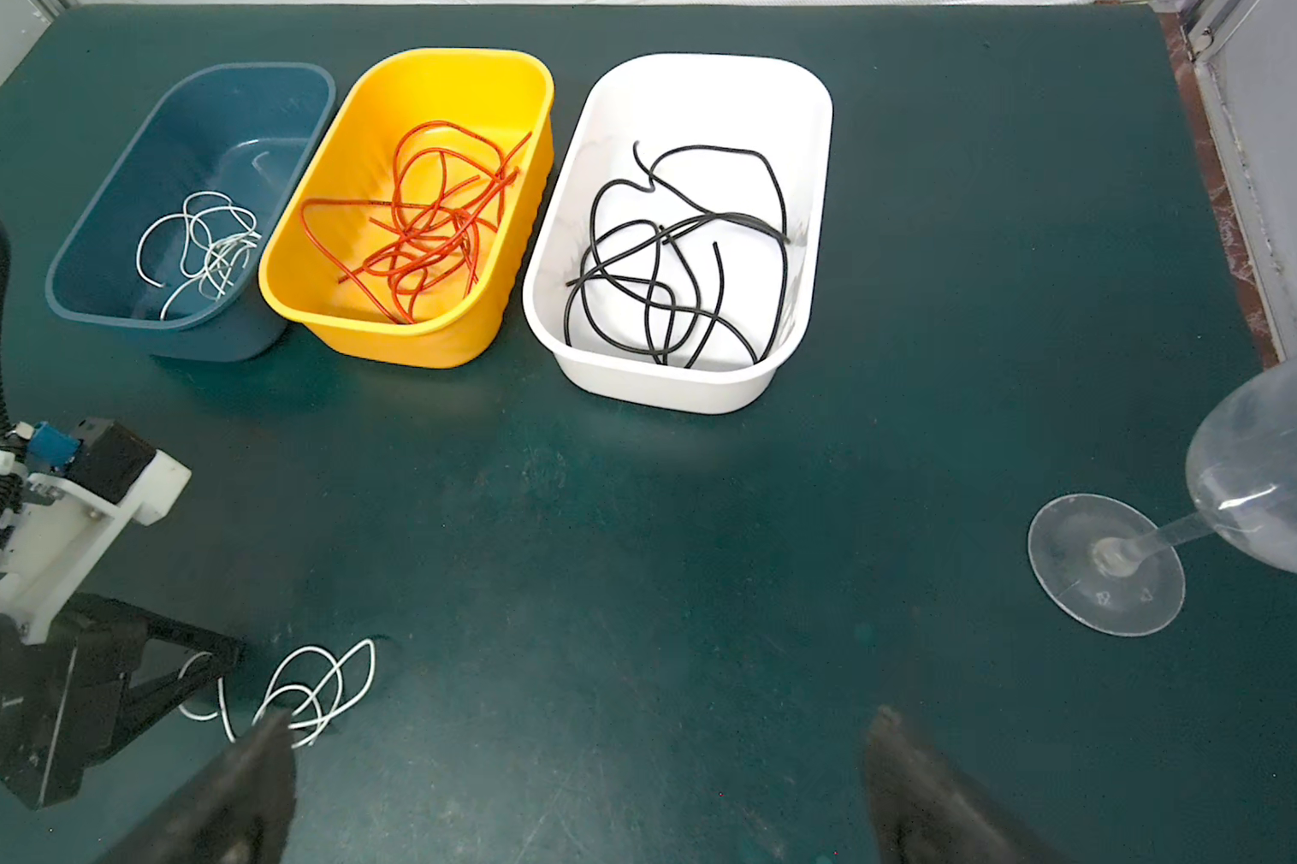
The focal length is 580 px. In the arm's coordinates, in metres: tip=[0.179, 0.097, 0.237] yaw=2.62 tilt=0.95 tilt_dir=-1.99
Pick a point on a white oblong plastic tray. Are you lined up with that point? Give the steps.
White oblong plastic tray: pixel (667, 102)
Spot straight below the gripper: (637, 734)
Gap right in the picture ≈ 0.047 m
Gap up in the picture ≈ 0.395 m
Picture right, in the arm's axes = (cos(yaw), sin(yaw)) = (cos(2.62), sin(2.62)) = (-0.867, 0.498)
Picture up, in the arm's axes = (-sin(yaw), cos(yaw)) = (-0.498, -0.867)
Move = gap right × picture right + gap up × picture up = 0.047 × (-0.867, 0.498) + 0.395 × (-0.498, -0.867) = (-0.237, -0.319) m
New position = tip + move = (0.179, 0.097) + (-0.237, -0.319) = (-0.058, -0.222) m
Length of the move = √((-0.237)² + (-0.319)²) = 0.397 m
Lined up (within 0.02 m)? 0.397 ≥ 0.02, so no
